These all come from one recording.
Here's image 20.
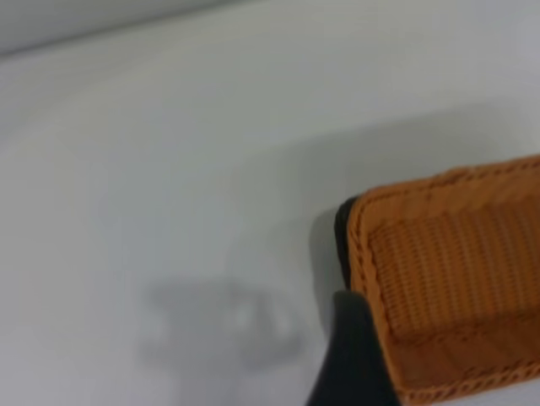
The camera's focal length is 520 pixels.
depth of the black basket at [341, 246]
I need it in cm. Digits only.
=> 56.9
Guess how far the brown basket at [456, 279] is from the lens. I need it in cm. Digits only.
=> 58.0
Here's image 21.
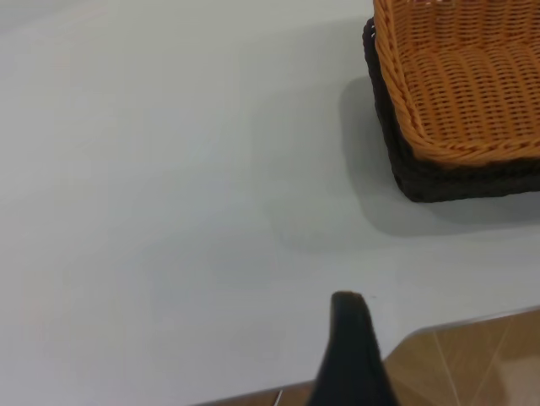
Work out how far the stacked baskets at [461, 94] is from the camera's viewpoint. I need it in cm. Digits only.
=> 53.8
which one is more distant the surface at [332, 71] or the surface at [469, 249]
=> surface at [332, 71]
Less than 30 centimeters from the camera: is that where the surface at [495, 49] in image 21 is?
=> No
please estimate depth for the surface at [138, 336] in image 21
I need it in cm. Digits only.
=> 47.0
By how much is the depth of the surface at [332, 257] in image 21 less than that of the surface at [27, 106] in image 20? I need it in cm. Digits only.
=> 11.4
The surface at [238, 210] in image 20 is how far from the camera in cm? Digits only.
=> 61.4
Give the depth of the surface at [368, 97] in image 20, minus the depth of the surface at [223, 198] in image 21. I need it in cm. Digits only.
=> 11.3
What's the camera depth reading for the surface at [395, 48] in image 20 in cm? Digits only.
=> 65.8
